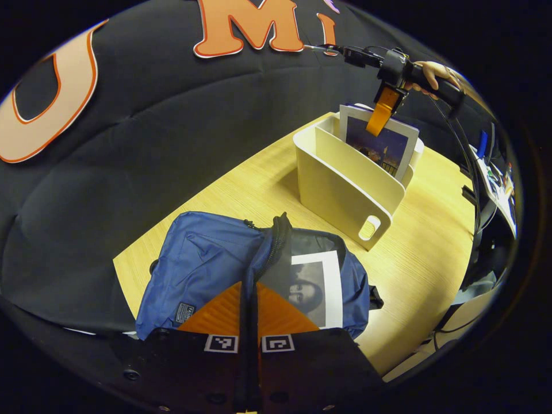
Q: Which is more close to camera, the white bookshelf seen at 341,184 or the point at 126,279?
A: the white bookshelf seen at 341,184
Q: How far from the white bookshelf seen at 341,184 is the point at 126,279? Report lengths in inches.
A: about 23.9 in
Q: Next, the distance between the dark cover seen at 386,149 and the point at 215,209. Report lengths in inches.
A: about 17.7 in
Q: Tell me which of the point at 146,135 and the point at 215,209 sits nearer to the lens.
A: the point at 146,135
Q: Say whether the point at 360,149 sits closer to the lens than the dark cover seen at 386,149 does. (yes/no)
A: no
